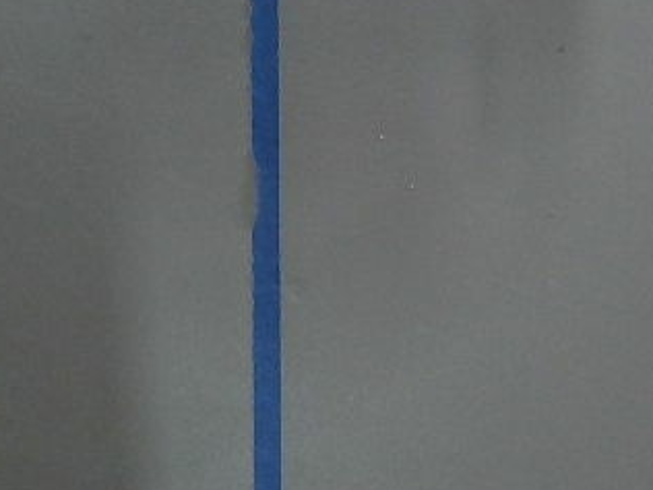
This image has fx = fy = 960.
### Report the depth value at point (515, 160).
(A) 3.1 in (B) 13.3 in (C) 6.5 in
B

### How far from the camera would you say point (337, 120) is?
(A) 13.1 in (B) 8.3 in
A

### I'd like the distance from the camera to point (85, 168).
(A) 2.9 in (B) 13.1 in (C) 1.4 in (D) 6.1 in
B

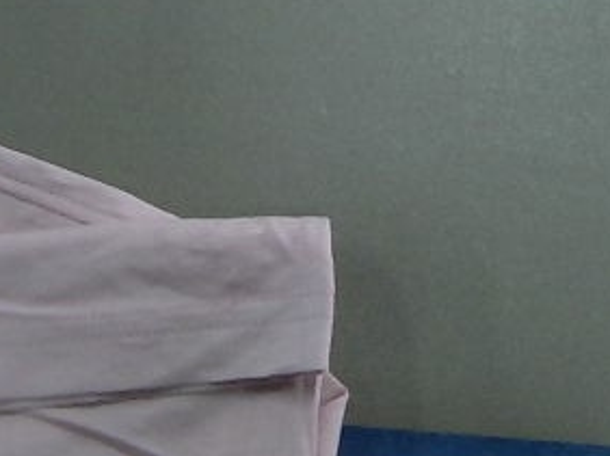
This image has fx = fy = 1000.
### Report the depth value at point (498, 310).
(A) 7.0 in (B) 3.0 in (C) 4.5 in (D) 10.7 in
D

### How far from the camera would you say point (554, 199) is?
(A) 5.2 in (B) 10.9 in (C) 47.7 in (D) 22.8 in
B

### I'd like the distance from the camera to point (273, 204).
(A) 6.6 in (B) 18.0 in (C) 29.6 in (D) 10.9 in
D

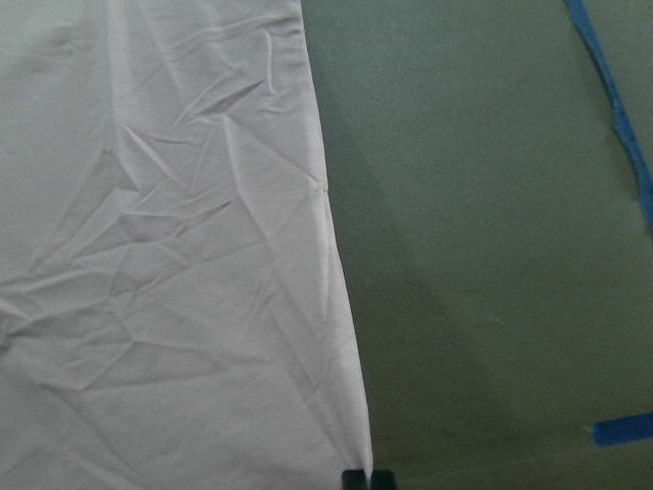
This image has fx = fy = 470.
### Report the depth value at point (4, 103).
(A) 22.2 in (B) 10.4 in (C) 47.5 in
B

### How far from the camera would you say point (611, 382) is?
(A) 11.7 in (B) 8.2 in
B

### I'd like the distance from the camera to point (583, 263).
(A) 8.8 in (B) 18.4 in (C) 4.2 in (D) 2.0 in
A

